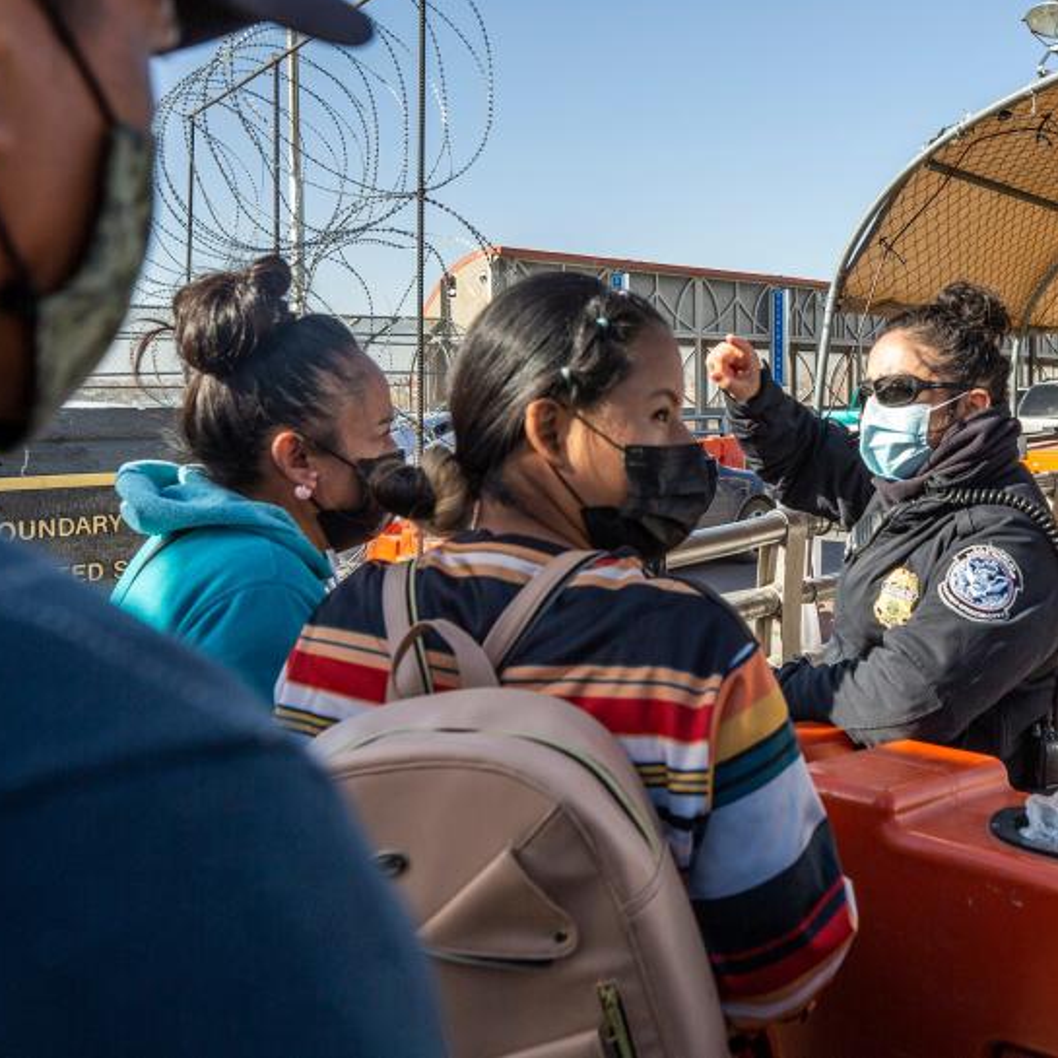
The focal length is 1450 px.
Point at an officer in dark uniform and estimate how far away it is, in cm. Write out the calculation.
Pixel: (923, 540)
Opposite edges: (884, 330), (1020, 785)
Apparent span = √((1020 − 884)² + (785 − 330)²) = 475 px
True span ≈ 70.5 cm
Distance = focal length × true span / apparent span = 1450 × 70.5 / 475 = 215.2 cm
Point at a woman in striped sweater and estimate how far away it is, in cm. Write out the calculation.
Pixel: (614, 618)
Opposite edges: (468, 338), (806, 1002)
Apparent span = √((806 − 468)² + (1002 − 338)²) = 745 px
True span ≈ 70.2 cm
Distance = focal length × true span / apparent span = 1450 × 70.2 / 745 = 136.6 cm
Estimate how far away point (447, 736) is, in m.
1.20
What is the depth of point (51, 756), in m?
0.72
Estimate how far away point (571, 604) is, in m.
1.33
